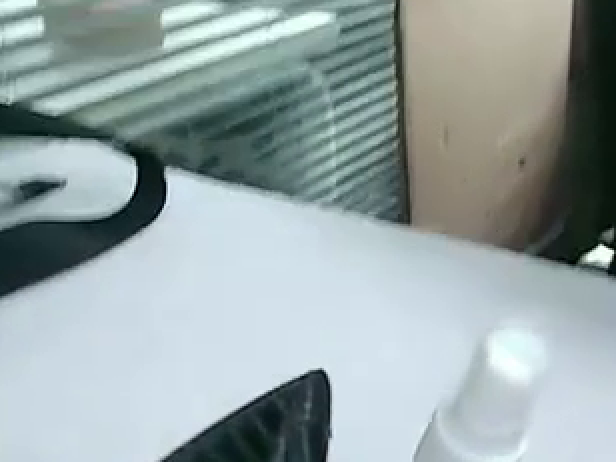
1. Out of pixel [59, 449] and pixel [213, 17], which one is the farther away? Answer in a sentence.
Between pixel [59, 449] and pixel [213, 17], the more distant from the lens is pixel [213, 17].
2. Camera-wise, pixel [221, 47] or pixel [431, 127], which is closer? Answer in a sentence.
Depth-wise, of pixel [221, 47] and pixel [431, 127], the nearer is pixel [221, 47].
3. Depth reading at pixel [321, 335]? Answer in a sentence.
The camera's distance to pixel [321, 335] comes out to 18.1 in.
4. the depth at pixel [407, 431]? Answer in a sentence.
The distance from the camera to pixel [407, 431] is 15.3 in.
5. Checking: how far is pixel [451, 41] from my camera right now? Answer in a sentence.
From the viewpoint of this photo, pixel [451, 41] is 48.7 in away.
